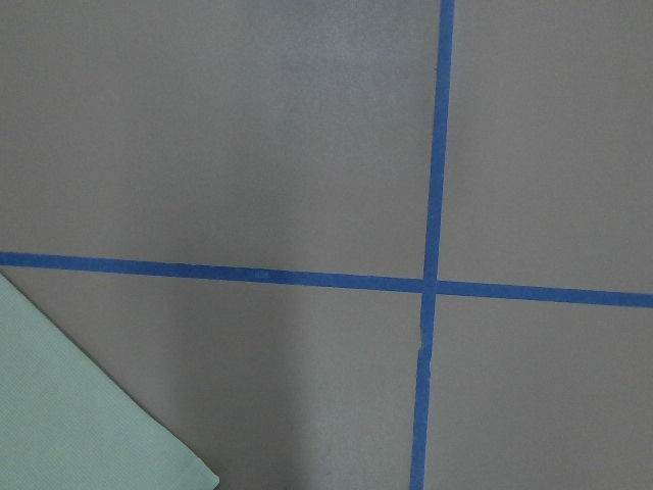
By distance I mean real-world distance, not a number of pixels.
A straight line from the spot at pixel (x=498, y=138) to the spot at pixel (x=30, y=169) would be 0.339 m long.
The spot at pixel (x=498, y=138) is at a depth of 0.339 m.
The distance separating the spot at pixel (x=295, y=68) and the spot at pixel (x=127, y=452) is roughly 0.303 m.
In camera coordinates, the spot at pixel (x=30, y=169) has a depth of 0.342 m.
